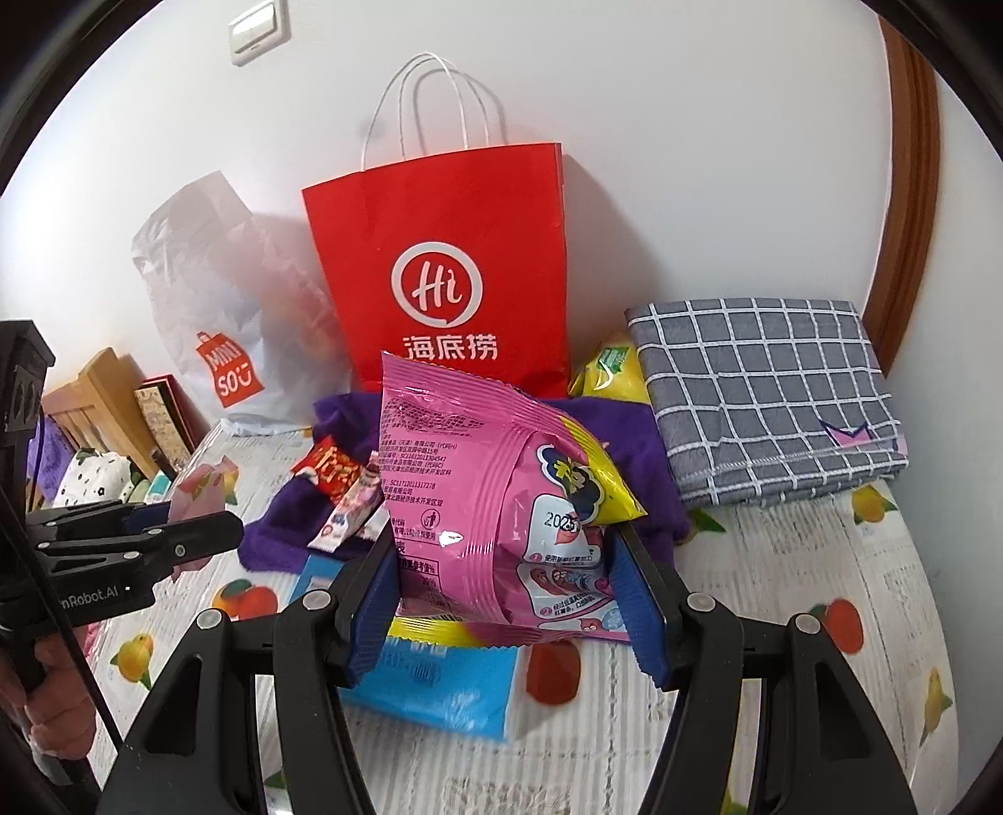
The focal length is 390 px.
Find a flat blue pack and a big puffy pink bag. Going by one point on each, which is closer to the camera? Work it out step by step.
Flat blue pack: at (438, 684), depth ≈ 16.8 cm
Big puffy pink bag: at (495, 502), depth ≈ 9.6 cm
Compare the depths: 9.6 < 16.8
Answer: big puffy pink bag
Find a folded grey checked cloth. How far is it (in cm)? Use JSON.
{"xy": [765, 394], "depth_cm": 33.9}
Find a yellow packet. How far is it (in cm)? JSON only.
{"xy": [610, 370], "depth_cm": 38.5}
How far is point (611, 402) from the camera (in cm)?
36.5
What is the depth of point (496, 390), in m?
0.123
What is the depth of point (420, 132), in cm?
31.0
